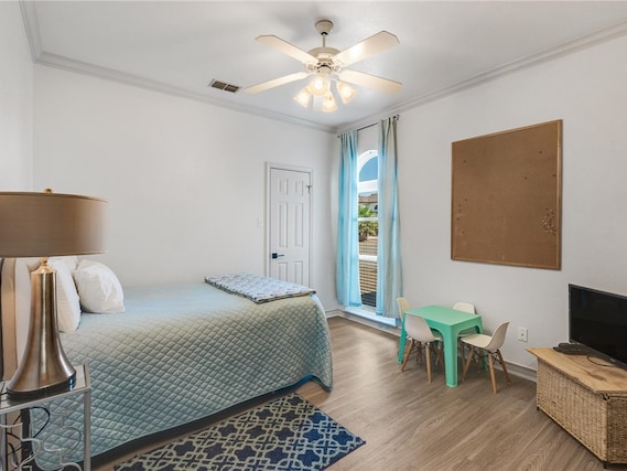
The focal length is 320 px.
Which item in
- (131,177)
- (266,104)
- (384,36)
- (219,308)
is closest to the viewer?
(384,36)

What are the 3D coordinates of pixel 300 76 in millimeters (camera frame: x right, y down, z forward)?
(-97, -1163, 2339)

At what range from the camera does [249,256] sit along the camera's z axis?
13.0 feet

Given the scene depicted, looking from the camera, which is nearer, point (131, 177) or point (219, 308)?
point (219, 308)

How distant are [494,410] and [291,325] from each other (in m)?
1.61

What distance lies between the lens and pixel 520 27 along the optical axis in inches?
91.2

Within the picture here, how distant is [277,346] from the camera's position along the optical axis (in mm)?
2465

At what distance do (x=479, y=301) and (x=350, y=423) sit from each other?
5.85ft

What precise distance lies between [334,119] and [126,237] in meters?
2.91

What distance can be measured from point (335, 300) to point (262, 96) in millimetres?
2920

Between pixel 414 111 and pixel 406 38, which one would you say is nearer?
pixel 406 38

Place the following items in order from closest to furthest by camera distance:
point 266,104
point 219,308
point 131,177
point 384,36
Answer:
point 384,36
point 219,308
point 131,177
point 266,104

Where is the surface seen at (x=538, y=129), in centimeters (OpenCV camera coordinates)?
(190, -89, 272)

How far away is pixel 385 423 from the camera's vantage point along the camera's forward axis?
7.24 feet

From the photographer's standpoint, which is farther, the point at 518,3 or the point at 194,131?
the point at 194,131

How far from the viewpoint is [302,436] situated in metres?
2.06

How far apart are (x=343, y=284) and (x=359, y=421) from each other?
2441 mm

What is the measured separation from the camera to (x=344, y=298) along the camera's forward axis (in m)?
4.60

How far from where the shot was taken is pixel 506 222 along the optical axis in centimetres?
292

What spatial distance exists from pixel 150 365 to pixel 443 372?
2467 millimetres

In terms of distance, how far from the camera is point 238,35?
2413 mm

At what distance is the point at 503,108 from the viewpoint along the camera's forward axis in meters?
2.95

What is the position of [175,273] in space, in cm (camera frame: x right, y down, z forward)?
(-147, 40, 339)
